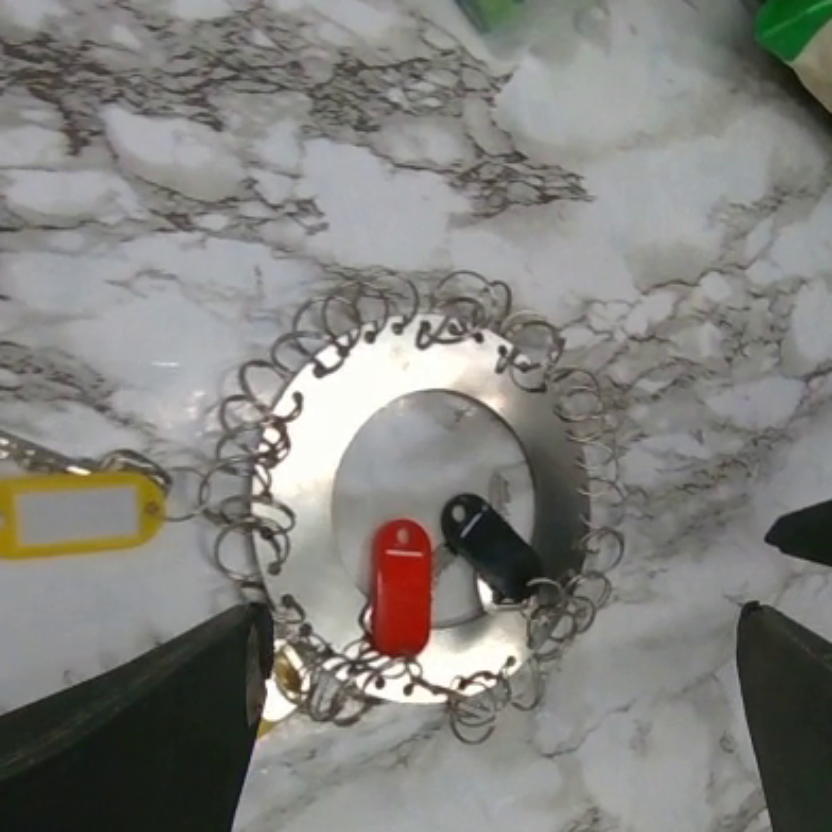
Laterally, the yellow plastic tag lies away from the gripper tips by 0.131m left.
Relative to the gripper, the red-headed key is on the left.
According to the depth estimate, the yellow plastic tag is 0.225m from the camera.
